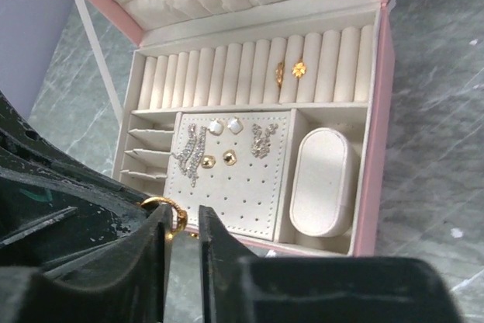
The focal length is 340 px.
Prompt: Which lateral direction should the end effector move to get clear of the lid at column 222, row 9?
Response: left

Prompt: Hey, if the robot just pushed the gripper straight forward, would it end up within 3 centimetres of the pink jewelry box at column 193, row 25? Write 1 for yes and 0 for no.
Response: 1

